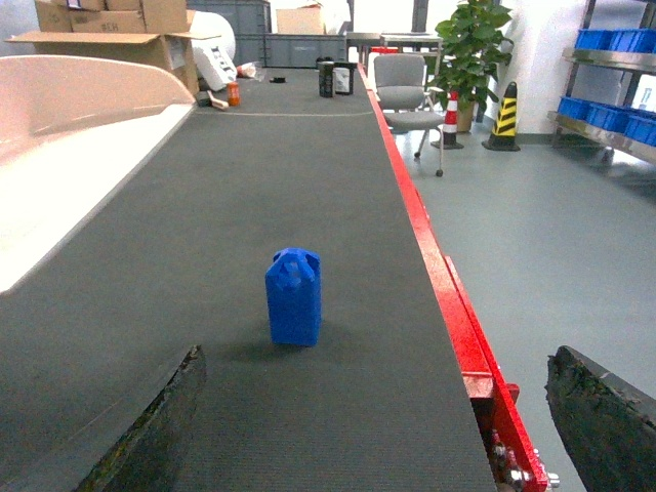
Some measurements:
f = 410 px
the surface at x=30, y=446 distance from viewpoint: 12.5 inches
the surface at x=372, y=141 range from camera: 43.7 inches
the surface at x=449, y=338 z distance from camera: 16.5 inches
